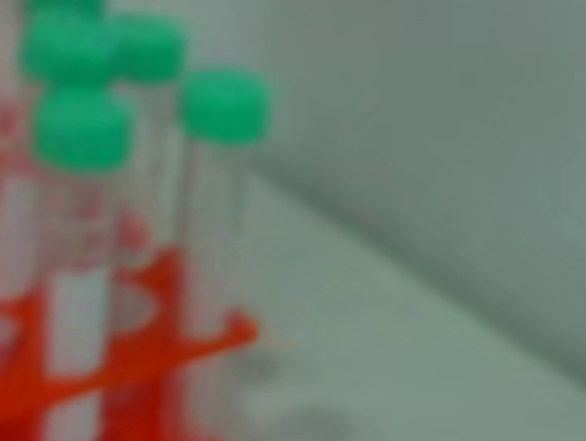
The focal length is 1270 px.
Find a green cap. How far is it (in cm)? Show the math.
Pixel: (85, 127)
Endpoints: (36, 130), (131, 130)
Size in pixels = 131 − 36 = 95 px
Physical size ≈ 2.0 cm
Depth = focal length × physical size ÷ size in pixels = 1270 × 2.0 ÷ 95 = 26.7 cm
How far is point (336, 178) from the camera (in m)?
0.519
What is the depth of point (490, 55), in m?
0.441
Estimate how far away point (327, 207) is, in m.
0.528
